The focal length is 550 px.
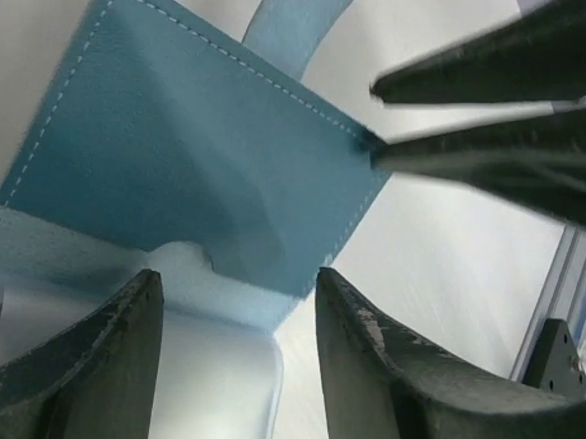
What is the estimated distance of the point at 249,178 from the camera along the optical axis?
146 mm

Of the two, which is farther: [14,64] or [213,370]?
[213,370]

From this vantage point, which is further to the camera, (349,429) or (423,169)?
(423,169)

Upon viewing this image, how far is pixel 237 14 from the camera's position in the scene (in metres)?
0.198

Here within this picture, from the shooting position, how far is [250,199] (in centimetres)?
14.9

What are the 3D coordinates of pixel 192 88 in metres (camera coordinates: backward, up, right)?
(-0.126, 0.030, -0.023)

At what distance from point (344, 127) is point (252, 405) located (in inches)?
3.48

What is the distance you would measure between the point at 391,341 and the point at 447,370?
0.014 metres

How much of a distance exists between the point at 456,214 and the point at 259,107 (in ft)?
0.653

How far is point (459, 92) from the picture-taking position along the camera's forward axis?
0.159 metres

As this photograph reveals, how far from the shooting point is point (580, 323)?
0.430 meters

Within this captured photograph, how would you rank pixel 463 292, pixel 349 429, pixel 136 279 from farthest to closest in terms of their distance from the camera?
1. pixel 463 292
2. pixel 136 279
3. pixel 349 429

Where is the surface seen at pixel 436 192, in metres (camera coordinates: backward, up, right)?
(-0.295, 0.014, 0.074)

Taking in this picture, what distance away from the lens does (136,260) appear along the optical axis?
0.140m

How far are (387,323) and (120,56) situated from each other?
0.253 ft

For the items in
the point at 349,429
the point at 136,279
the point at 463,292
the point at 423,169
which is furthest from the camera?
the point at 463,292

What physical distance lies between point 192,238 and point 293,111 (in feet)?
0.141

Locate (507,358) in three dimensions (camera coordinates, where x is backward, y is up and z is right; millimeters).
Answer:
(-346, -84, 129)

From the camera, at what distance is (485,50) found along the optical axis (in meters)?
0.141

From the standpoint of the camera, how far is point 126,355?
0.323 feet

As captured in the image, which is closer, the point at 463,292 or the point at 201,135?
the point at 201,135

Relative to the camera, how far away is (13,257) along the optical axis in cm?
12.3

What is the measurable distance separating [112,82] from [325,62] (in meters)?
0.134
